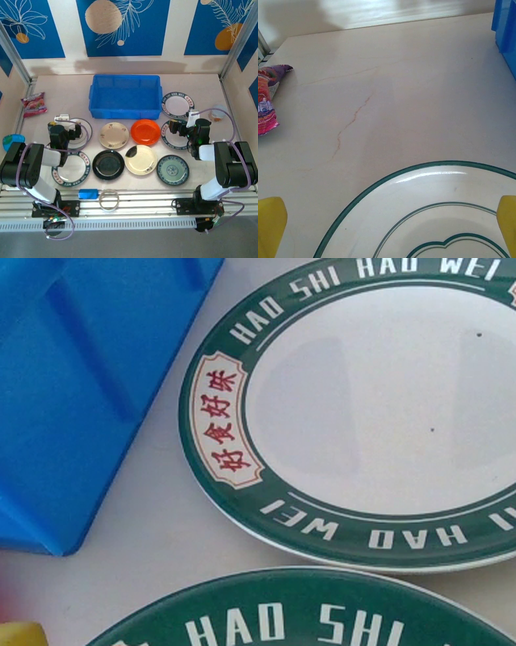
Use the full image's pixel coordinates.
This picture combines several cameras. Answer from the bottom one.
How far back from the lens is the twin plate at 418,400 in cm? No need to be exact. About 21 cm
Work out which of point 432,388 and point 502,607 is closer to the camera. Point 502,607
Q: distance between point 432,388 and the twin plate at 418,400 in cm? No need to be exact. About 1 cm
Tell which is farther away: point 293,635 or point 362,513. Point 362,513
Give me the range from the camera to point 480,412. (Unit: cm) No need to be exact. About 20 cm
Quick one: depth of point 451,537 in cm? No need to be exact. About 16 cm
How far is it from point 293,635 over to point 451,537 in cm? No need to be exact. About 6 cm
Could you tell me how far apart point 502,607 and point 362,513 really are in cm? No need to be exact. About 5 cm
